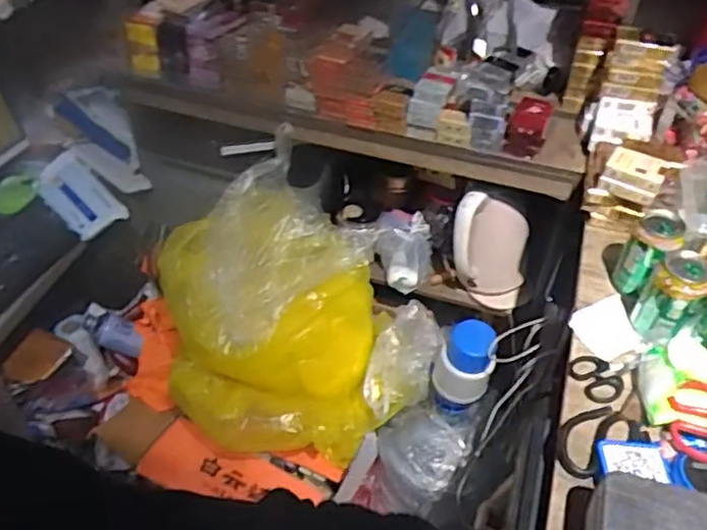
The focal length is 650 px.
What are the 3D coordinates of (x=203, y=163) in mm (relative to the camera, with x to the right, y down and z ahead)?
(-329, -223, 1429)

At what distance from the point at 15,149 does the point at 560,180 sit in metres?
1.142

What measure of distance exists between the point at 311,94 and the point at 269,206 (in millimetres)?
221

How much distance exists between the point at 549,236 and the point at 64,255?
37.85 inches

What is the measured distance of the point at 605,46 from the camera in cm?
111.1

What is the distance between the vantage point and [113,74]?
4.649 ft

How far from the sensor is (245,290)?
3.738 ft

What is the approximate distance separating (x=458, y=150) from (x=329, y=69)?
0.900 ft

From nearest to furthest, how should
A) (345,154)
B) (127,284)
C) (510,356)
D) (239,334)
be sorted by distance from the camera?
(510,356), (239,334), (345,154), (127,284)

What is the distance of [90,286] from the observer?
5.285 feet

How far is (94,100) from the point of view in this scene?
1466 mm

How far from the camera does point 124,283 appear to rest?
63.86 inches

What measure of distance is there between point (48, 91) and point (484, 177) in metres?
0.955

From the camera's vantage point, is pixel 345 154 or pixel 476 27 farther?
pixel 345 154

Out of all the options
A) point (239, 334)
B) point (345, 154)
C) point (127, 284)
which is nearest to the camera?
point (239, 334)

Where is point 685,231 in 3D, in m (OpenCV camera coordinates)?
(0.423, -0.042, 0.833)

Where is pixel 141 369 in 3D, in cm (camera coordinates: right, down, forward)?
(-50.6, 24.9, 155.4)

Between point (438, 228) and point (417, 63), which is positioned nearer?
point (417, 63)

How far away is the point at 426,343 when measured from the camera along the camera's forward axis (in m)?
1.299

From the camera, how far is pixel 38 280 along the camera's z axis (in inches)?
49.64

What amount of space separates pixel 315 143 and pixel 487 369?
0.552m

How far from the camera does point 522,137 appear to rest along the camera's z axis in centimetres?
110.5
